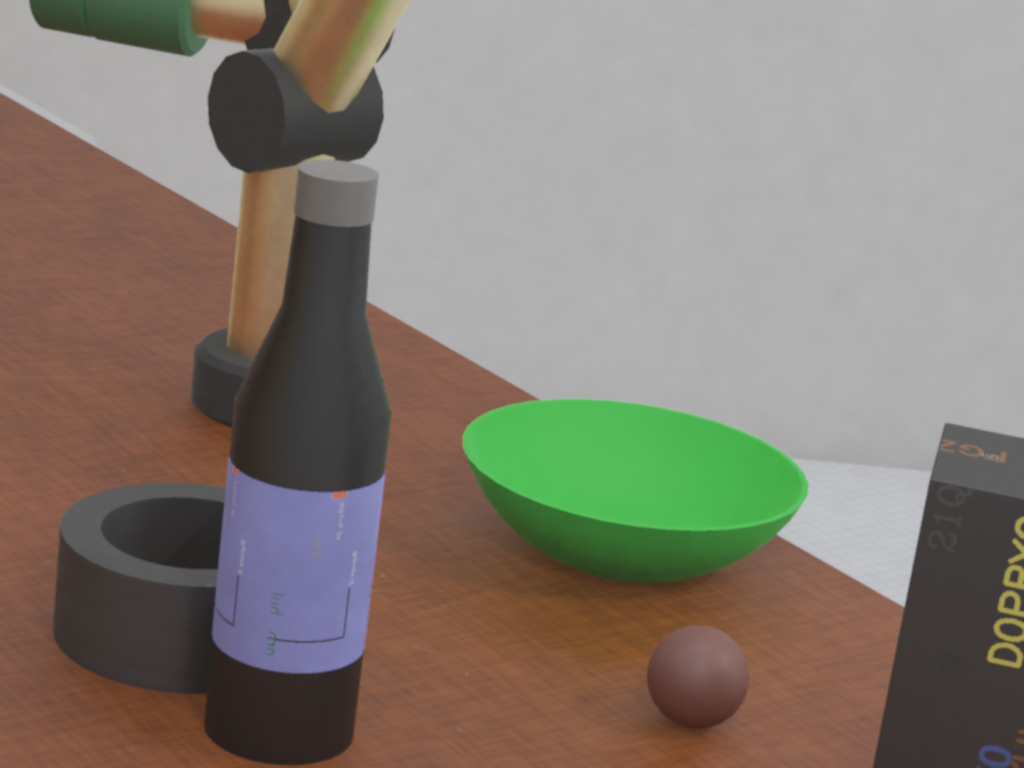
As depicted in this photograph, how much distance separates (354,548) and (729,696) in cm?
18.0

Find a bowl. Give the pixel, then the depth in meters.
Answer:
(632, 486), 1.234 meters

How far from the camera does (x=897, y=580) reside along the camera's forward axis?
3.471 m

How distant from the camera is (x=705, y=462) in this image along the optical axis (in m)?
1.233

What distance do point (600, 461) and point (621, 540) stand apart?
14.4 cm

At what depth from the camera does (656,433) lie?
1245 mm

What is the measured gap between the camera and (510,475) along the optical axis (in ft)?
3.949

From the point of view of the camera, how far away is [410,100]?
366.3 cm

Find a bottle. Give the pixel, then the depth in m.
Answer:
(303, 494), 0.899 m

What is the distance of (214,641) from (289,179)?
1.196 ft

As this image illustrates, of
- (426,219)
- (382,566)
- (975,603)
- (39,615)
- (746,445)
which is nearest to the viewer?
(975,603)

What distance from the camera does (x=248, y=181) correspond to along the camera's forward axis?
1252mm

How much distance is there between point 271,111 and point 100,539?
30.0cm

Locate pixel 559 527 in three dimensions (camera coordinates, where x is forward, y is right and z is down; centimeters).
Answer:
(110.6, 2.2, 6.6)

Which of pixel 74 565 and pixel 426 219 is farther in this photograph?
pixel 426 219

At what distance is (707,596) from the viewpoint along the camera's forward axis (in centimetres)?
114.4

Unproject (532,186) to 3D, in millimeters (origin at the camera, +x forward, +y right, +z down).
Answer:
(3721, 32, -305)

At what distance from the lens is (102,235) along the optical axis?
1.576 metres

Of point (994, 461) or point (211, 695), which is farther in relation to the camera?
point (211, 695)
